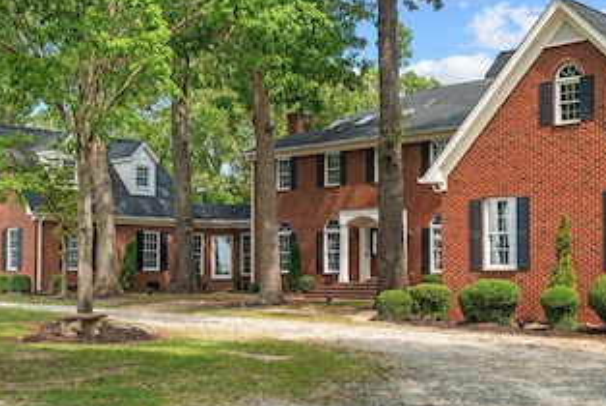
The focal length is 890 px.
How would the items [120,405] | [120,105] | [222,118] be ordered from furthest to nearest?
[222,118], [120,105], [120,405]

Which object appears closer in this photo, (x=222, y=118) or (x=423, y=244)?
(x=423, y=244)

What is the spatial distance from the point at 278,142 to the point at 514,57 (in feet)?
56.2

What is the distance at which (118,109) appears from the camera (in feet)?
59.3

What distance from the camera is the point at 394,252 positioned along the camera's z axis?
23938mm

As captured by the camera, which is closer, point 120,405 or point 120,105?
point 120,405

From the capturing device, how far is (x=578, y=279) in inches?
760

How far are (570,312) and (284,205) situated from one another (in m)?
18.1

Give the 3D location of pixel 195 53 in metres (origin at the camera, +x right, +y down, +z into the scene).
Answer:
(-3.04, -4.25, 25.42)

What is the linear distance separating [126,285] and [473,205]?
768 inches

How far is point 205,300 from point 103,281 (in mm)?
4993

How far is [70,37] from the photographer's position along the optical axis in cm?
1459

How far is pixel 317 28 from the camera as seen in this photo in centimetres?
2441

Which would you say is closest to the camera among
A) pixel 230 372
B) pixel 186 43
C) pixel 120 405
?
pixel 120 405

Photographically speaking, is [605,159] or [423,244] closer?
[605,159]

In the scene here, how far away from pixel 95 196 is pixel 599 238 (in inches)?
792

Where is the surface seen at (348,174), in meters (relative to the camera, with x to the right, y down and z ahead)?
(1.69, -1.03, 32.91)

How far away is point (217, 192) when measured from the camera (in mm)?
55206

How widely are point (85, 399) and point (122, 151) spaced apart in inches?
1296

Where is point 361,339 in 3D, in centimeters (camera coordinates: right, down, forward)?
(115, 266, 1723)

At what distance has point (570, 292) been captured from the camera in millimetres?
18719

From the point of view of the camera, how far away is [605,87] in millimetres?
19144

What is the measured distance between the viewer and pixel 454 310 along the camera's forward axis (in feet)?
70.9
